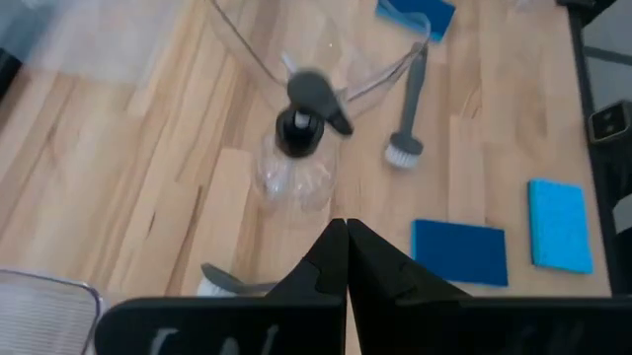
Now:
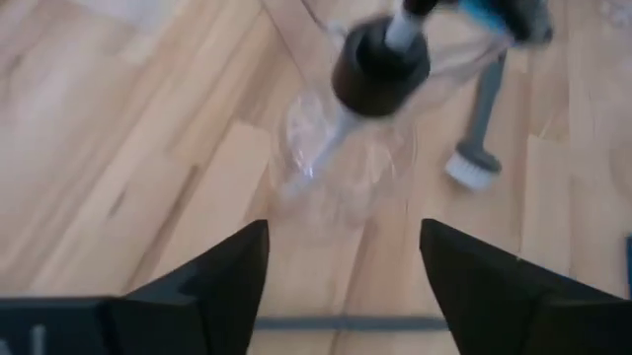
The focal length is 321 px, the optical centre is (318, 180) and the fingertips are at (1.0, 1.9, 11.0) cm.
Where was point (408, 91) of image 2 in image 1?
[316, 142]
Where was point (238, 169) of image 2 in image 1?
[231, 183]
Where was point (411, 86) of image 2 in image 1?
[316, 139]
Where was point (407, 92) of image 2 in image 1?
[316, 142]
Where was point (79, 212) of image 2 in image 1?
[126, 236]
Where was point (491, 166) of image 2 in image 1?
[415, 150]
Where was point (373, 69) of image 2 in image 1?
[291, 138]
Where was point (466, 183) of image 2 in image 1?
[399, 165]
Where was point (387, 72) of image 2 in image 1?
[300, 137]
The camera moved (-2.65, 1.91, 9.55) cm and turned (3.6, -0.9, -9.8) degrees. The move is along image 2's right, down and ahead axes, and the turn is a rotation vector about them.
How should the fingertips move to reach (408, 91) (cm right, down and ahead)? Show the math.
Match in image 1: (316, 142)
Lens distortion: small
With the camera's turn undone = (316, 142) rotated by (-3.6, 0.9, 9.8) degrees = (326, 163)
Shift in x = 326 - 408 = -82 px
Pixels from centre = 326 - 318 = 8 px
Depth = (focal length * move right - pixels from centre * move ahead) / shift = (321 * (-2.65) - 8 * 9.55) / (-82) = (-850.65 - 76.4) / (-82) = -927.05 / (-82) = 11.3 cm
Right of the camera = (x - centre x) * depth / focal length = (408 - 318) * 11.3 / 321 = 3.2 cm
Down from the camera = (y - centre y) * depth / focal length = (91 - 180) * 11.3 / 321 = -3.1 cm
From the fingertips = (right, down, depth) - fingertips = (3.2, -3.1, 11.3) - (1.0, 1.9, 11.0) = (2.2, -5.0, 0.3) cm
Is that point where the fingertips would close? no
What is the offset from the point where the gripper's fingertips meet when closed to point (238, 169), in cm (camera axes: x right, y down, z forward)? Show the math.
Match in image 1: (231, 183)
Lens distortion: small
With the camera's turn undone = (231, 183) rotated by (-3.6, 0.9, 9.8) degrees = (235, 189)
Shift in y = 189 - 169 = 20 px
Pixels from centre = 189 - 180 = 9 px
Depth = (focal length * move down - pixels from centre * move ahead) / shift = (321 * 1.91 - 9 * 9.55) / 20 = (613.11 - 85.95) / 20 = 527.16 / 20 = 26.4 cm
Right of the camera = (x - centre x) * depth / focal length = (238 - 318) * 26.4 / 321 = -6.6 cm
Down from the camera = (y - centre y) * depth / focal length = (169 - 180) * 26.4 / 321 = -0.9 cm
From the fingertips = (right, down, depth) - fingertips = (-6.6, -0.9, 26.4) - (1.0, 1.9, 11.0) = (-7.6, -2.8, 15.4) cm
Is that point where the fingertips would close? no
